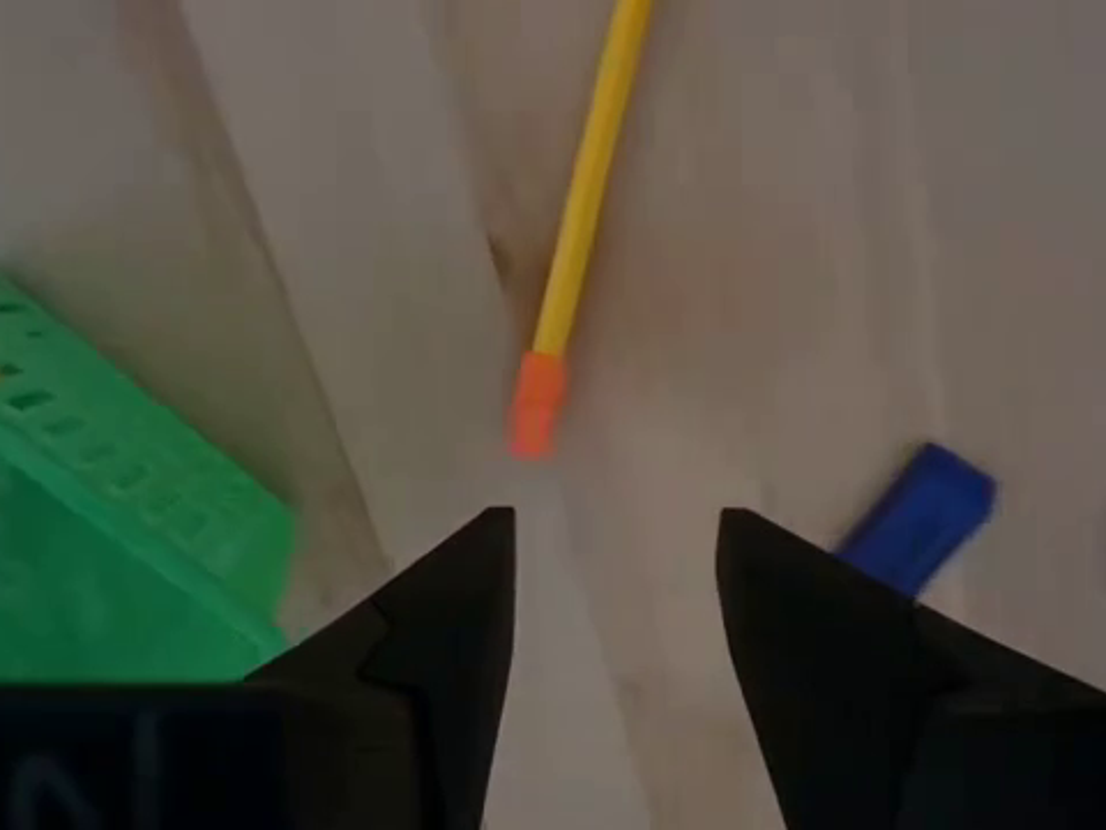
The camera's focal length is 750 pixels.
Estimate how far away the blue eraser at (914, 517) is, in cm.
18.5
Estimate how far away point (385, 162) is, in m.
0.157
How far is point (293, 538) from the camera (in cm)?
17.5
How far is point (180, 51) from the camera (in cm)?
15.0
